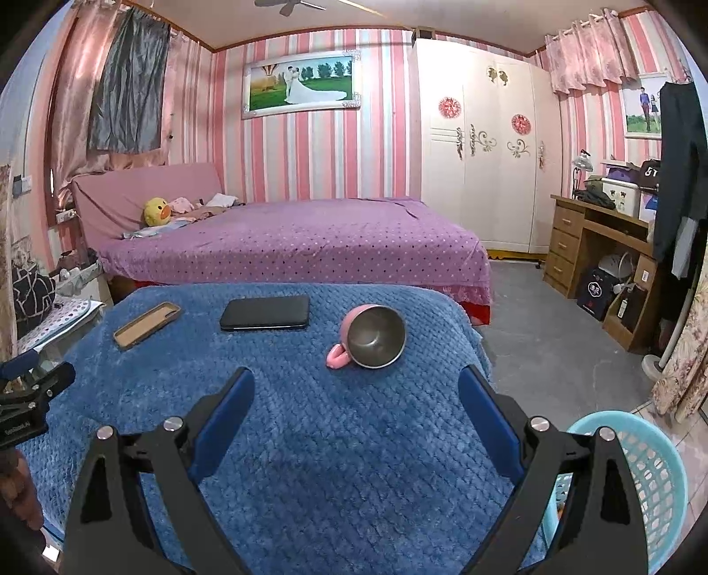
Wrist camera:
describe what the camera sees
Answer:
A bedroom with striped pink walls, a bed with a purple cover and a white wardrobe, seen past gripper jaws over a blue-covered surface holding a mug, a dark flat object and a small tan tray.
Tell me the distance between the camera and the white wardrobe located at 482,155. Reply in plain English.
Answer:
Roughly 2.04 metres from the viewpoint.
Find the depth of pixel 129,316. Reply in plain English.
Answer:
I'd say 0.42 metres.
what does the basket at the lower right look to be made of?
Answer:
Plastic
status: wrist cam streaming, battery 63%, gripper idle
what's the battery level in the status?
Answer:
63%
